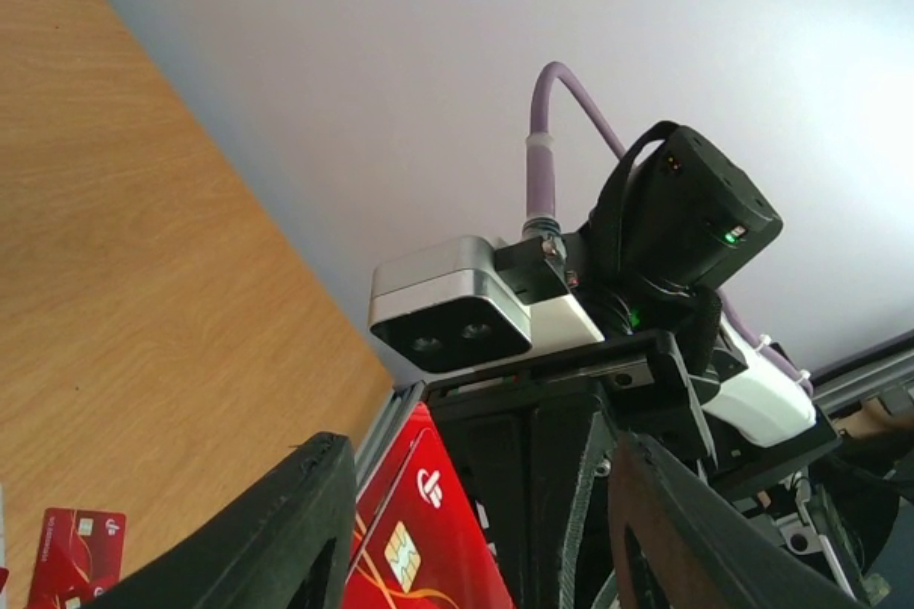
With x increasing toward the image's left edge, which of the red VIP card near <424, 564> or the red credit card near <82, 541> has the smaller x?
the red VIP card
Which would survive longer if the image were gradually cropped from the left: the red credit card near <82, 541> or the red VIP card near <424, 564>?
the red VIP card
